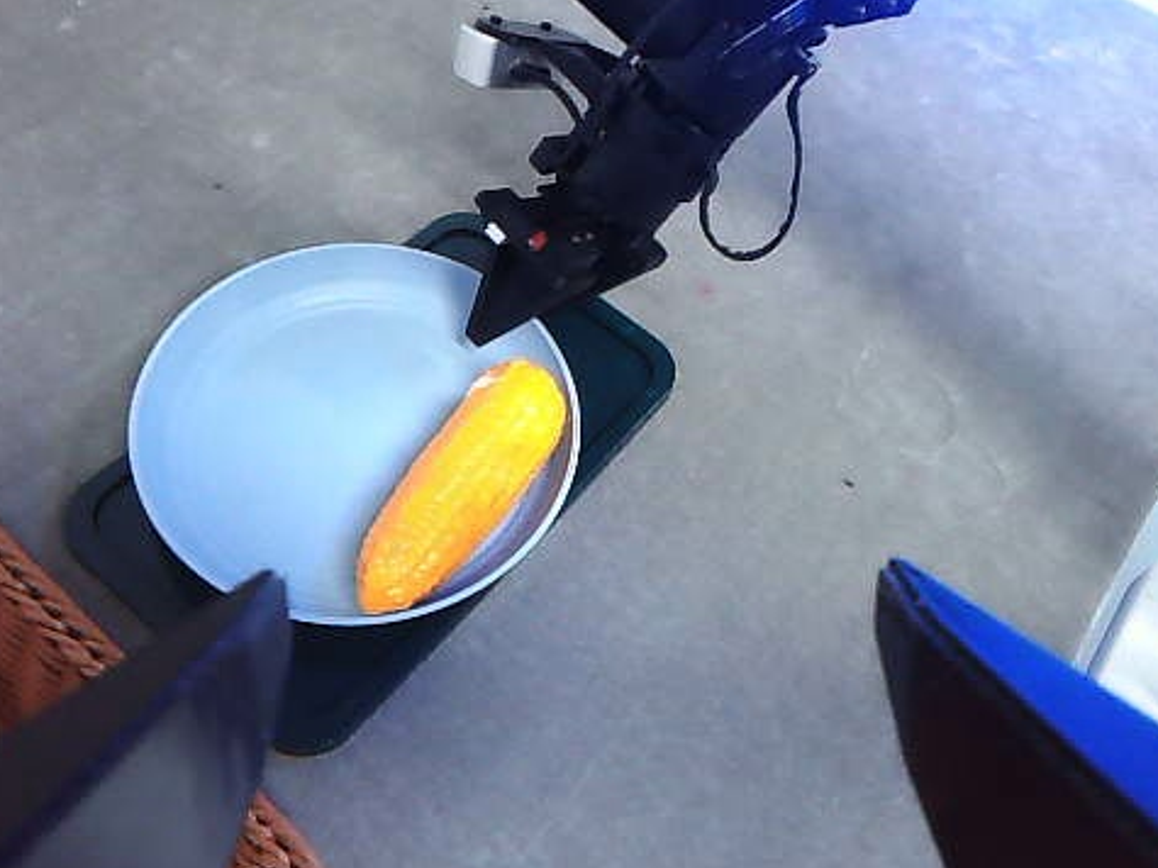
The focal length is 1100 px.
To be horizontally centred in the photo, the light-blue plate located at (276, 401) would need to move right.
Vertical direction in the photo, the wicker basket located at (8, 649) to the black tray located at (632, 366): up.
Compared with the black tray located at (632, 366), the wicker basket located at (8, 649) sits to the left in the photo.
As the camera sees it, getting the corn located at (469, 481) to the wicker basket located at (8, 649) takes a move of 0.167 metres to the left, 0.054 metres down and 0.066 metres back.
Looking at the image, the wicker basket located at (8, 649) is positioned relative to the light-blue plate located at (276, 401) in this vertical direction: down.
